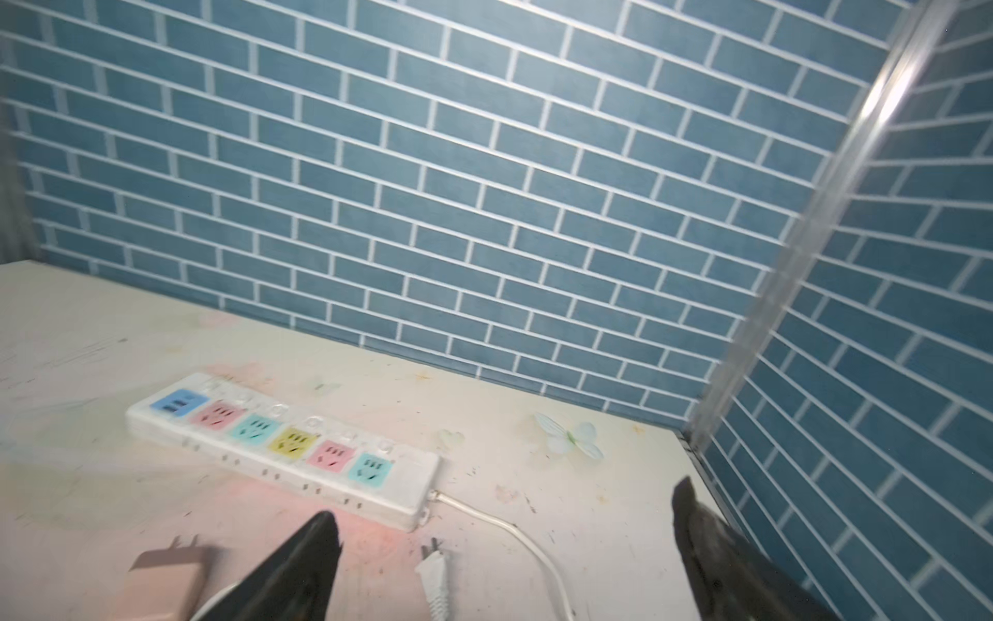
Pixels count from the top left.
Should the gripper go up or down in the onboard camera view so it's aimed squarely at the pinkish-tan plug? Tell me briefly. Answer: Down, in the camera frame.
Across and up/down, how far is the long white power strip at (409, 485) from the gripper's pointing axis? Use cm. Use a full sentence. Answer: Move the gripper 10 cm to the left and 21 cm down.
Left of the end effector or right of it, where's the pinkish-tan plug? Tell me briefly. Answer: For the pinkish-tan plug, it's left.
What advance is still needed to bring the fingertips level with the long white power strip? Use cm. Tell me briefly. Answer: That'd be 19 cm.
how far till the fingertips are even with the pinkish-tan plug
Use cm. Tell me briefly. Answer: 8 cm forward.
